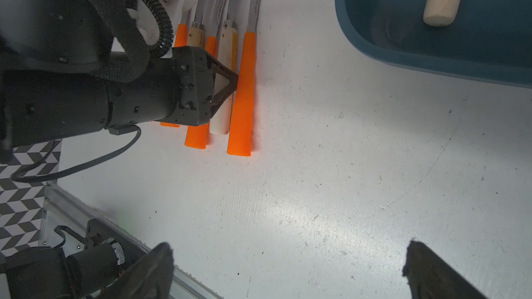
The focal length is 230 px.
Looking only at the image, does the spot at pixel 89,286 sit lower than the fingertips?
Yes.
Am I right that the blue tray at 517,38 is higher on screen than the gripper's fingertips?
Yes.
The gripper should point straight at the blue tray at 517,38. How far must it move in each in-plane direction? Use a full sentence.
Centering the claw on the blue tray at 517,38 means moving it 7.4 in right and 2.3 in up.
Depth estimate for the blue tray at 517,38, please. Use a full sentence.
The camera is separated from the blue tray at 517,38 by 7.1 in.
